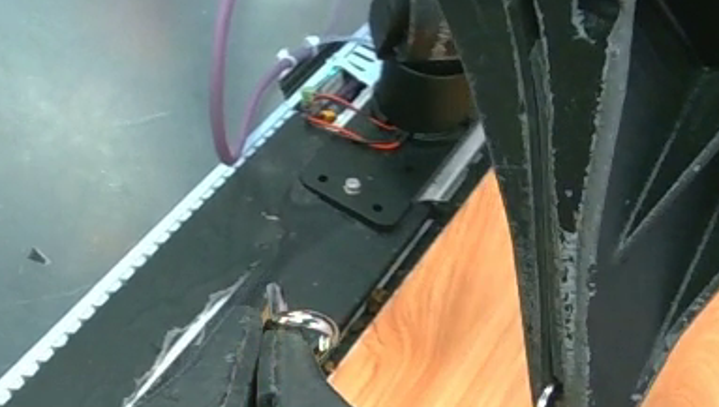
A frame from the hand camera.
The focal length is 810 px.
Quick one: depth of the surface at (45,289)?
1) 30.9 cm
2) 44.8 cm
2
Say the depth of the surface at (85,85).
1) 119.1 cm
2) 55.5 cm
2
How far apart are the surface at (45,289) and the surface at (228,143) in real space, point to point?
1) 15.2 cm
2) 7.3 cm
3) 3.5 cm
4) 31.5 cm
1
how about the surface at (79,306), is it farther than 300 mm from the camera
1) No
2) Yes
2
